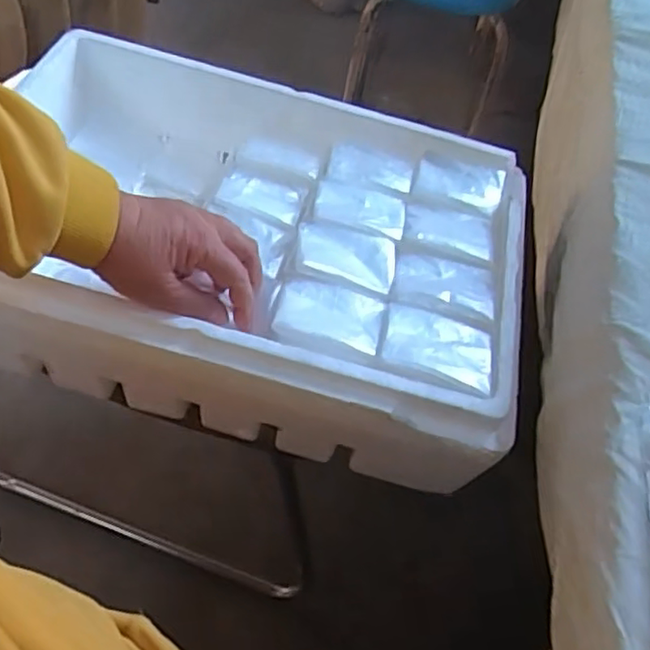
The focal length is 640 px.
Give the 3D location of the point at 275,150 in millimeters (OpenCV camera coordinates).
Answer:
(-47, -168, 618)

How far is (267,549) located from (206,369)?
0.58 m

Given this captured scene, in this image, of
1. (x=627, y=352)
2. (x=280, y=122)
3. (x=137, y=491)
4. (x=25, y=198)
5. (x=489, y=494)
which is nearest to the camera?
(x=25, y=198)

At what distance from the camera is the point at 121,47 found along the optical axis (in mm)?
625

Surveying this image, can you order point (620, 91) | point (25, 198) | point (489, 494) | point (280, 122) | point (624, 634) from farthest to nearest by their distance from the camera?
point (489, 494) → point (280, 122) → point (620, 91) → point (25, 198) → point (624, 634)

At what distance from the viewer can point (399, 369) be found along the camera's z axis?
1.504 ft

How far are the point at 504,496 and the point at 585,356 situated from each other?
0.50 m

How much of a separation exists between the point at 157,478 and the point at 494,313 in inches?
26.11

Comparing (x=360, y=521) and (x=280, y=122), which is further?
(x=360, y=521)

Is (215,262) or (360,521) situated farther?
(360,521)

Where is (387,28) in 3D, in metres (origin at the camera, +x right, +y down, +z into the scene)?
(0.147, -0.703, 1.525)

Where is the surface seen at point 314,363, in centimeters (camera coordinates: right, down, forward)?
(-0.7, 2.7, 45.8)

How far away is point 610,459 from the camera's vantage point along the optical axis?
1.216ft

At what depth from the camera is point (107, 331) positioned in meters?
0.46

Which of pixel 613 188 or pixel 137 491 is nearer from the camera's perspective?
pixel 613 188

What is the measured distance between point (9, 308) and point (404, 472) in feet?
1.08

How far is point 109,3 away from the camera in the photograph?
2.241 feet

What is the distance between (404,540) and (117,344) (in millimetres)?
606

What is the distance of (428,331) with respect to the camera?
19.26 inches

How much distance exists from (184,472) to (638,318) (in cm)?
73.6

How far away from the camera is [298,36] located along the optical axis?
1654 mm

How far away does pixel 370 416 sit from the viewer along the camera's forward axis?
459mm

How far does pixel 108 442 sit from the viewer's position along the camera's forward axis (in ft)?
3.24
